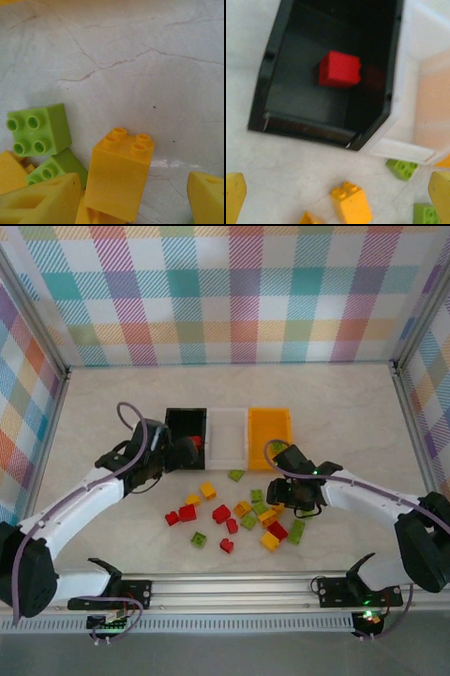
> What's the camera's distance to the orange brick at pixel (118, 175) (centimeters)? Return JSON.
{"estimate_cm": 9.7}
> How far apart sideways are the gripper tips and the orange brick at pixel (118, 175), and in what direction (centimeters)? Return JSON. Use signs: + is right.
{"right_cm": -0.8}
